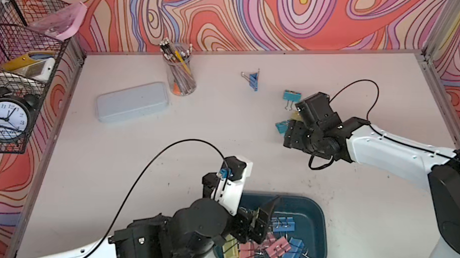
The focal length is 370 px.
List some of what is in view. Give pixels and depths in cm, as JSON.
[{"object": "yellow white box in basket", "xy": [38, 64], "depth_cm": 75.9}, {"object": "glass pencil cup", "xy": [181, 72], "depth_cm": 105.4}, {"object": "translucent plastic case", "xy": [132, 102], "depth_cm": 108.6}, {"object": "black alarm clock", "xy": [6, 118], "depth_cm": 69.0}, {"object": "pink item in basket", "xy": [62, 23], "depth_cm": 78.5}]
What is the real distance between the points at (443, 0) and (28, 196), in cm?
131.4
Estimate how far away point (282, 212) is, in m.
0.877
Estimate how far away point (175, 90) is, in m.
1.106
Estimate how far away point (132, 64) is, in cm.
125.9
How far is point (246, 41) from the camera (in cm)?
123.5
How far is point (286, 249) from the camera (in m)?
0.810
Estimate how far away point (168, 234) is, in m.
0.529
